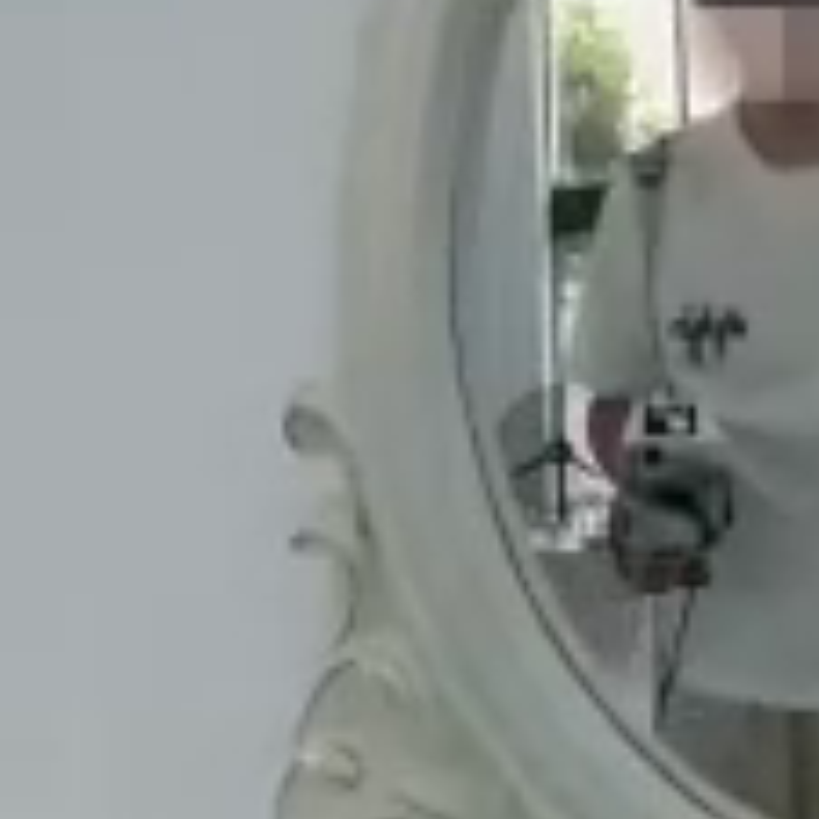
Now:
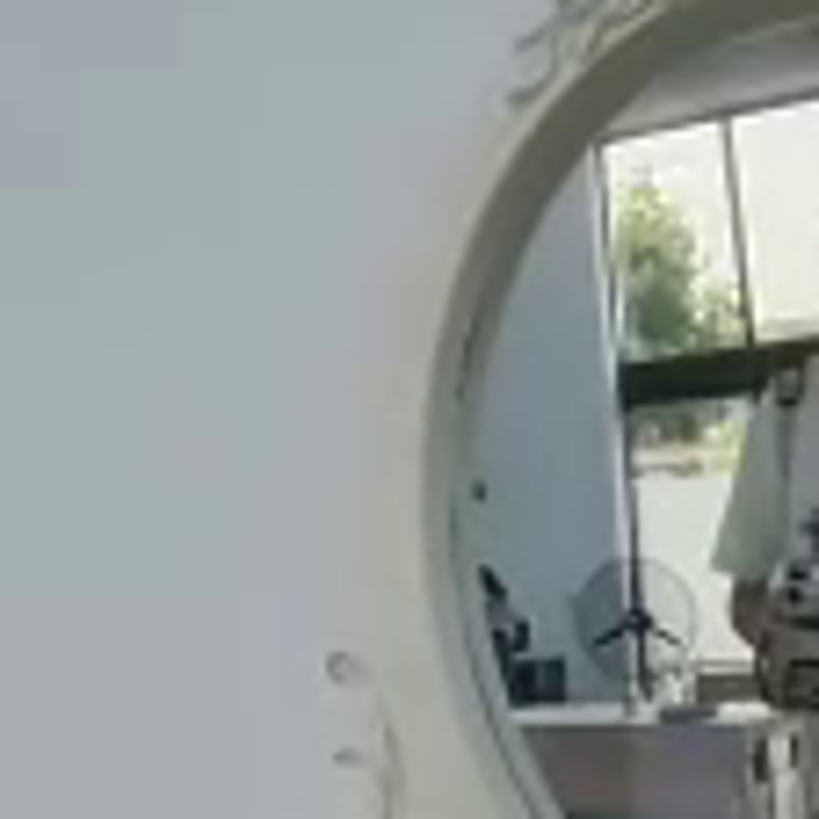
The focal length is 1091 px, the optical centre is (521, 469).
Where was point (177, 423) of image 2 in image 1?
[97, 142]
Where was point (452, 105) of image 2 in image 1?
out of view
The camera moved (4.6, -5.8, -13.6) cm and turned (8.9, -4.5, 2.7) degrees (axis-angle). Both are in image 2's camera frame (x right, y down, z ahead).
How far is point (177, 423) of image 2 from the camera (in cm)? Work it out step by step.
Match in image 1: (97, 142)
Lens distortion: too large to triangulate
Depth ~ 85.8 cm
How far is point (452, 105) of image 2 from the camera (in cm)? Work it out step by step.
Match in image 1: out of view, so can't triangulate
Depth ~ 70.2 cm
